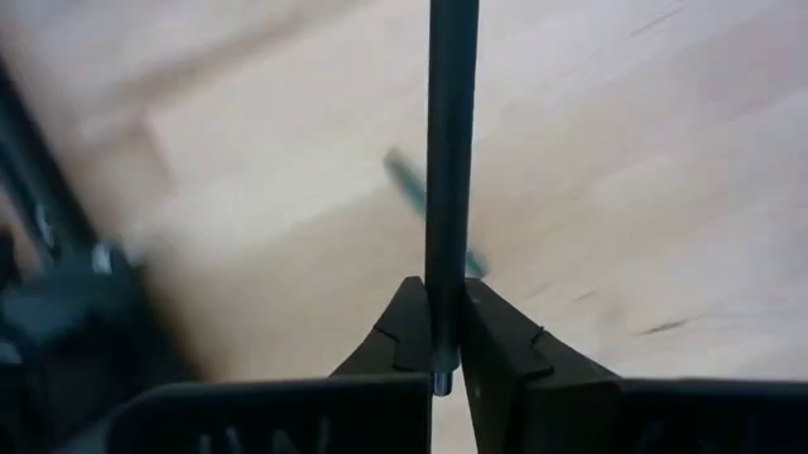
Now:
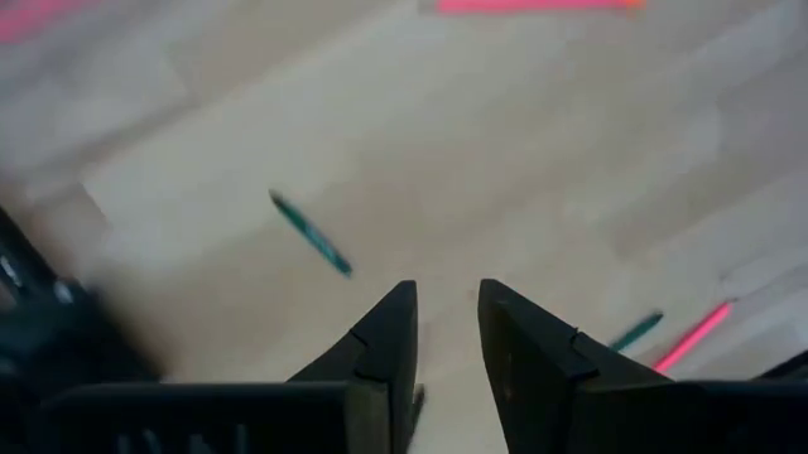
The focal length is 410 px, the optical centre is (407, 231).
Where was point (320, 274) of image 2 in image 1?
hidden
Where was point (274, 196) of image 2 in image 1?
[388, 156]
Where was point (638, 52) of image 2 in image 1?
out of view
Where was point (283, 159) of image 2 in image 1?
[409, 110]
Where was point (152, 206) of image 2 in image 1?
[229, 159]
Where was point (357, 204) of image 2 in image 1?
[503, 182]
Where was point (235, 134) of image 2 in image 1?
[350, 70]
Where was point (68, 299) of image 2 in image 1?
[106, 269]
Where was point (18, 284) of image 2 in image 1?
[49, 243]
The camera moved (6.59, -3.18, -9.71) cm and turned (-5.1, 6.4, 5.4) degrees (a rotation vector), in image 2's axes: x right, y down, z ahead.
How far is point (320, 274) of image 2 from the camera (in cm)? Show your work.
In image 1: hidden, so can't triangulate
Depth ≈ 34.5 cm
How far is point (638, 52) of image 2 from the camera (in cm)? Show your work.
In image 1: out of view, so can't triangulate
Depth ≈ 33.5 cm
